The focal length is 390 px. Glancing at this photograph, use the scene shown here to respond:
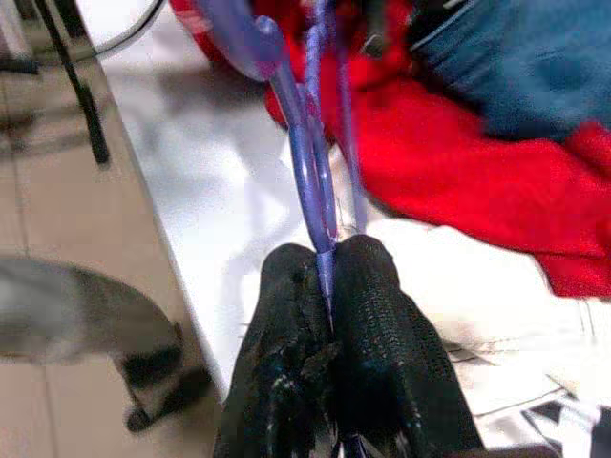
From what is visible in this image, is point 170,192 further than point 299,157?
Yes

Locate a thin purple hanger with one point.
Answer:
[311,172]

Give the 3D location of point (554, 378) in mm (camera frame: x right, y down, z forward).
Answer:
(101, 63, 157)

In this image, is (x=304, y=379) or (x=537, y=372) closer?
(x=304, y=379)

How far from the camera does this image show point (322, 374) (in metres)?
0.06

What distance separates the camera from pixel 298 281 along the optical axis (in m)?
0.08

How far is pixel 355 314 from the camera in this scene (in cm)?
6.7

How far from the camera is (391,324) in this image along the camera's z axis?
63 mm

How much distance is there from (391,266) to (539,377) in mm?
121

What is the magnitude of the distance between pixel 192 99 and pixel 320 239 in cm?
22.9

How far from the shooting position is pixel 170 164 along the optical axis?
24.5 centimetres

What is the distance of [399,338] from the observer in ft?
0.20

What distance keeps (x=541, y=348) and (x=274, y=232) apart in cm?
14.1

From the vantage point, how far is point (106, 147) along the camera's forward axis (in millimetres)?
1010

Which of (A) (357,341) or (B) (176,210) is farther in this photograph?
(B) (176,210)

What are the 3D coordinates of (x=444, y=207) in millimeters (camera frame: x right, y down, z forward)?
(68, -8, 191)

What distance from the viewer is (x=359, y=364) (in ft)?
0.20

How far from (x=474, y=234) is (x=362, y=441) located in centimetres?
14.2
